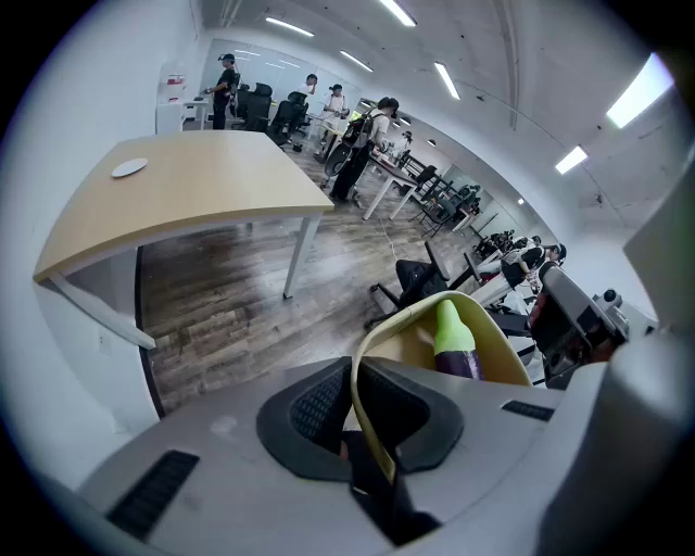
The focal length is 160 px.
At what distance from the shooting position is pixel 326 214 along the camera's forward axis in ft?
6.24

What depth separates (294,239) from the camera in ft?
4.74

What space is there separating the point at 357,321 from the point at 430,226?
3.31 meters

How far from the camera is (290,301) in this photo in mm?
1097

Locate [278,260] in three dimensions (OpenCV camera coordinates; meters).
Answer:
(-0.562, -0.140, 1.245)

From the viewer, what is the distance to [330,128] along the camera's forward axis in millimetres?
2554

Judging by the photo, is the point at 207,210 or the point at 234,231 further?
the point at 234,231

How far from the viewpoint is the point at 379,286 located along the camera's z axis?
4.721 ft

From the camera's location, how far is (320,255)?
4.806 feet

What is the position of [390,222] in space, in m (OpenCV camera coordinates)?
(0.684, -0.926, 2.610)

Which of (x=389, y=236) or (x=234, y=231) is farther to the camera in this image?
(x=389, y=236)

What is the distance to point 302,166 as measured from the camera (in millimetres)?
2517

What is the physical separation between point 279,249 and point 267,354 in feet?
2.74

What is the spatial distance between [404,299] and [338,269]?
25.70 inches

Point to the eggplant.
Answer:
(459, 345)

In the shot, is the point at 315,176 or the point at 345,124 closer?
the point at 315,176

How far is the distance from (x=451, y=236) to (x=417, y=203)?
1309 mm

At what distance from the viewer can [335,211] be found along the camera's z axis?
6.672 ft
